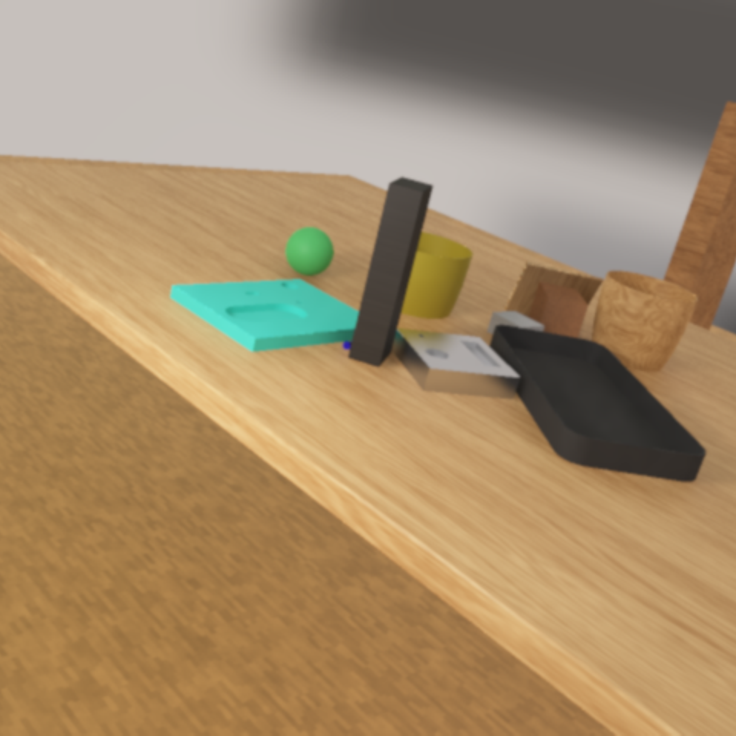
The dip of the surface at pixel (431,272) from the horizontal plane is 88 deg.
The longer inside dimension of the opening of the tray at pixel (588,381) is 31.0cm.
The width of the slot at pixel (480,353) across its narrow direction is 2.2cm.
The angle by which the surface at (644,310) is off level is 89 deg.
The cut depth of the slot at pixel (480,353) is 0.7cm.
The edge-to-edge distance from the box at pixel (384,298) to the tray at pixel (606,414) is 13.6cm.
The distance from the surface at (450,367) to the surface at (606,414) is 18.9cm.
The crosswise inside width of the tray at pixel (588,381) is 14.5cm.
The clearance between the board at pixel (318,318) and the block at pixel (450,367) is 3.1cm.
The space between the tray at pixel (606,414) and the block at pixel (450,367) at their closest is 0.9cm.
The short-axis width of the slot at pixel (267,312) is 4.8cm.
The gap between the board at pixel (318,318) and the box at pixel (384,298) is 1.1cm.
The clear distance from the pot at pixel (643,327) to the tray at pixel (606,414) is 3.7cm.
